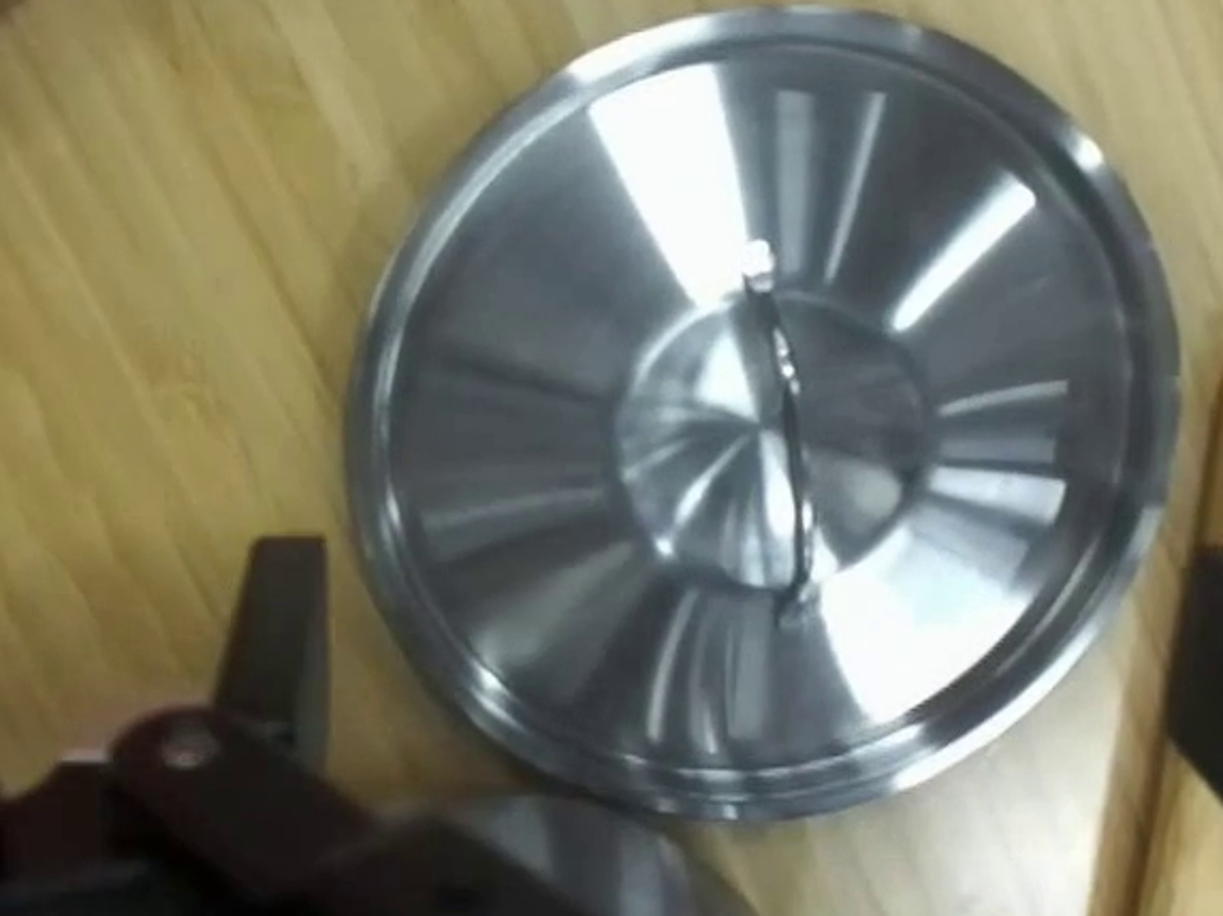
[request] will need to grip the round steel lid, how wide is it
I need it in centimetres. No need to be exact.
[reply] Approximately 12cm.
